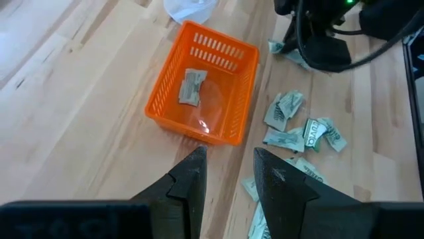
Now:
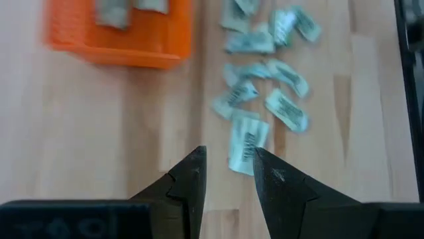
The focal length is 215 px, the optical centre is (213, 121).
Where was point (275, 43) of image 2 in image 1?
[305, 145]
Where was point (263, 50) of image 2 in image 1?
[294, 149]
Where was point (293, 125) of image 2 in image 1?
hidden
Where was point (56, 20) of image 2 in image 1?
[155, 98]
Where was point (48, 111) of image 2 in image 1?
[119, 155]
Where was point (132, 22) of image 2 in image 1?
[198, 105]
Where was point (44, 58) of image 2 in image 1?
[131, 116]
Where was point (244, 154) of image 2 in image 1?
[262, 237]
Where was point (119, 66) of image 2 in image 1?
[180, 134]
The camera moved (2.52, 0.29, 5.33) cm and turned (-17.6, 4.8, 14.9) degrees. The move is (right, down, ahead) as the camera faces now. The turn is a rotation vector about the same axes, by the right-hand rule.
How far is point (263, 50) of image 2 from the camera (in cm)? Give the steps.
Same point in image 1: (294, 149)
Lens distortion: small
Without the rotation = (294, 149) rotated by (17.6, -4.8, -14.9) degrees = (271, 64)
Disparity in y = 64 - 50 = 14 px
Pixels from centre = 64 - 121 = -57 px
Depth = (focal length * move down - pixels from centre * move ahead) / disparity = (215 * 0.29 - (-57) * 5.33) / 14 = (62.35 - (-303.81)) / 14 = 366.16 / 14 = 26.2 cm
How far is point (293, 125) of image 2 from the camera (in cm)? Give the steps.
Same point in image 1: hidden, so can't triangulate
Depth by eye ≈ 25.9 cm
